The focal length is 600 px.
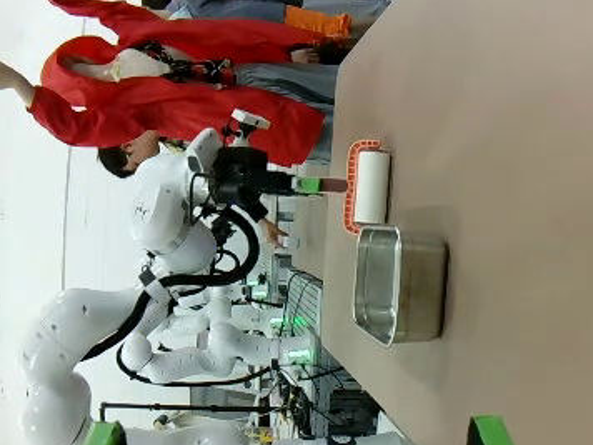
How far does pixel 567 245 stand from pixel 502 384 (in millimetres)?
143

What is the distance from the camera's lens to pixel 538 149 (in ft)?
1.46

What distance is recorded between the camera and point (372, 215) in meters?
0.84

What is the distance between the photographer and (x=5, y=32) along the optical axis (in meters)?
4.49

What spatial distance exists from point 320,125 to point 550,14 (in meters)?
1.46

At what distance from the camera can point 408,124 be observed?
2.525 ft

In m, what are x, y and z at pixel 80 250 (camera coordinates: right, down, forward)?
(-1.728, 0.207, 4.621)

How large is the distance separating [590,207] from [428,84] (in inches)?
14.63

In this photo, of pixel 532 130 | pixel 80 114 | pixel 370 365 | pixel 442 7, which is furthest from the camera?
pixel 80 114

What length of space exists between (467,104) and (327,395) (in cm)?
176.4

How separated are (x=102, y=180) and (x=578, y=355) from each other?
15.340 ft

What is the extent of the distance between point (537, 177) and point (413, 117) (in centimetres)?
32.4

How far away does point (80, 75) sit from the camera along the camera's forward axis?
1714 millimetres

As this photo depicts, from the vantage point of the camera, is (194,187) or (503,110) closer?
(503,110)

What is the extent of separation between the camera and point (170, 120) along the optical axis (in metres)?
1.81

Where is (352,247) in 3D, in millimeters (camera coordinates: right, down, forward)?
(97, 43, 1045)

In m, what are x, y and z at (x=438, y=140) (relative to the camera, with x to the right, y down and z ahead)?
(0.159, -0.093, 0.662)

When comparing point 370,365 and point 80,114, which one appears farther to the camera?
point 80,114

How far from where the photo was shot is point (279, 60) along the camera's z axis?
1982 millimetres

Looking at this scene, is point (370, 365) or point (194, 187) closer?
point (370, 365)

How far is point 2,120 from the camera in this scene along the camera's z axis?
175.11 inches

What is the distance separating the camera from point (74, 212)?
4.61 metres

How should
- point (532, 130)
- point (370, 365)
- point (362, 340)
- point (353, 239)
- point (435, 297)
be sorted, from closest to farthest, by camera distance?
point (532, 130)
point (435, 297)
point (370, 365)
point (362, 340)
point (353, 239)
